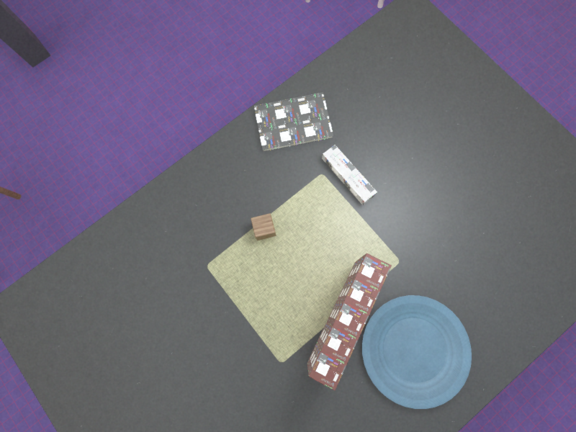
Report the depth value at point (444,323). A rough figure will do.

~99 cm.

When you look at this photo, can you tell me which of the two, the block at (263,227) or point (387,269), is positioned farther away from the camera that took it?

The block at (263,227).

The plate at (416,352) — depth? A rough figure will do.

~98 cm.

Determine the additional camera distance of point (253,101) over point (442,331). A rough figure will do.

~98 cm.

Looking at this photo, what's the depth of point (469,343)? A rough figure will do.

~97 cm.

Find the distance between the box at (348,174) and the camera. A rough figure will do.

~106 cm.

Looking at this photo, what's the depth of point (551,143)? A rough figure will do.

~110 cm.

